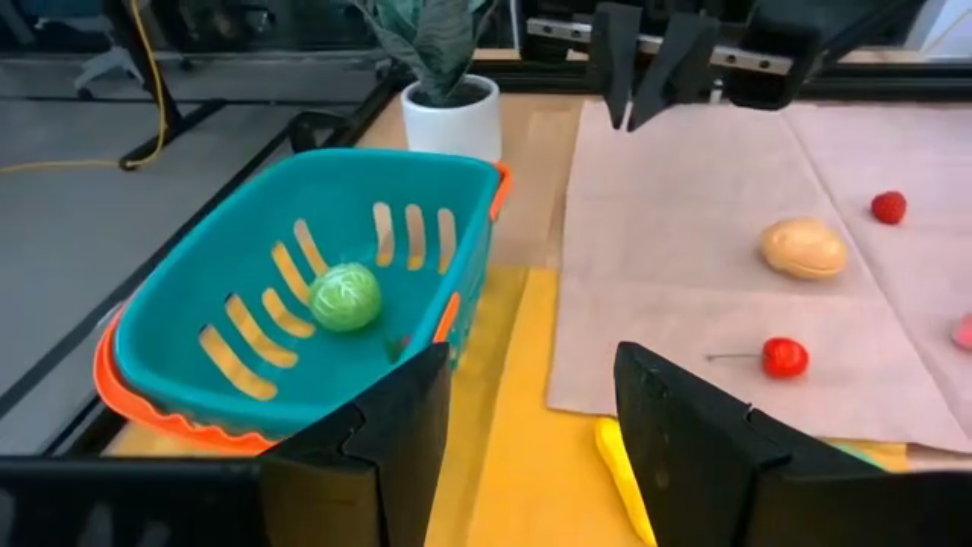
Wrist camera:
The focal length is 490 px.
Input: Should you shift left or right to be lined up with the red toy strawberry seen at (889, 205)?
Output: right
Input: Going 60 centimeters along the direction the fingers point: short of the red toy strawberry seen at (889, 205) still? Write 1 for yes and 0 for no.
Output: 0
